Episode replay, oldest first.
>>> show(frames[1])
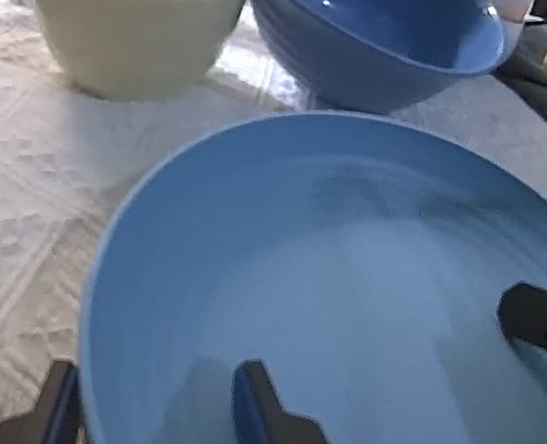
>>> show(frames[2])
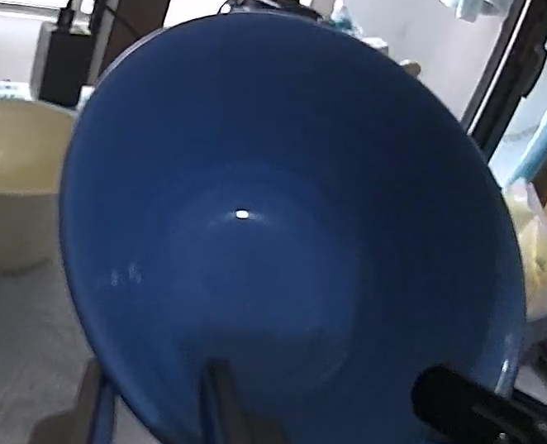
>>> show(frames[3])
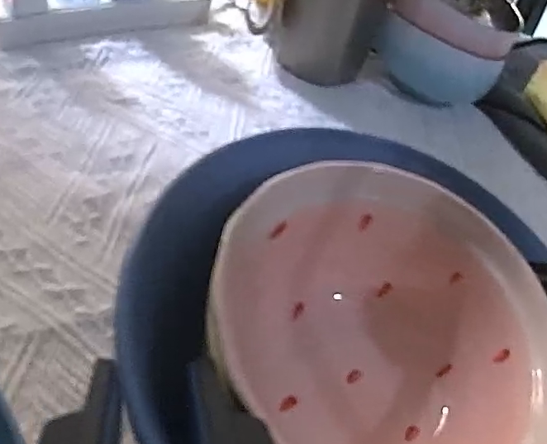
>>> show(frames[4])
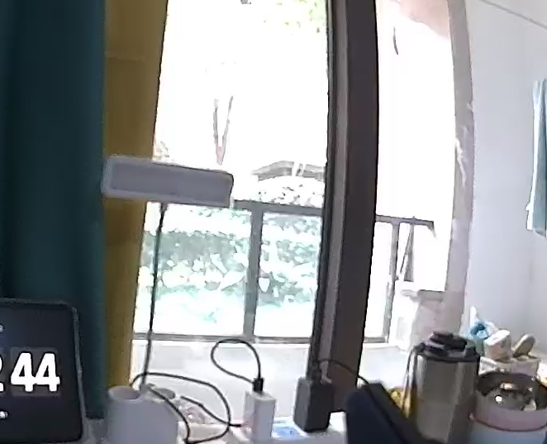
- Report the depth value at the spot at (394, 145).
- Roughly 248.1 cm
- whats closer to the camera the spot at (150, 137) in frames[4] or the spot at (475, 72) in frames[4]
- The spot at (150, 137) in frames[4]
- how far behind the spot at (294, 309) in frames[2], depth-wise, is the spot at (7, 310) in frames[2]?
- Roughly 3.2 cm
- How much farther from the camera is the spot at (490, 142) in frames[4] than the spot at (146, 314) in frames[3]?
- 243.0 cm
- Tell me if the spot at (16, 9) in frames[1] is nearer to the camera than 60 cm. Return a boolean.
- True
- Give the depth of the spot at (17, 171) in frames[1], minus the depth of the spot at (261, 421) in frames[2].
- 10.1 cm
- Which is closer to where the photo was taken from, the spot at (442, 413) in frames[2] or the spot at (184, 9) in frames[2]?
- The spot at (442, 413) in frames[2]
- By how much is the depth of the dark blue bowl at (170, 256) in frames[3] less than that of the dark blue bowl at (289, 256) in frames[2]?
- 6.1 cm
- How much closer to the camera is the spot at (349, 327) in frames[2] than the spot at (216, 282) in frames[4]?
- 209.7 cm
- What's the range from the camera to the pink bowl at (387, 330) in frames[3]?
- Roughly 17.8 cm
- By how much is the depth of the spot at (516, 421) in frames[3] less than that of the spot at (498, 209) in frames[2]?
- 5.4 cm
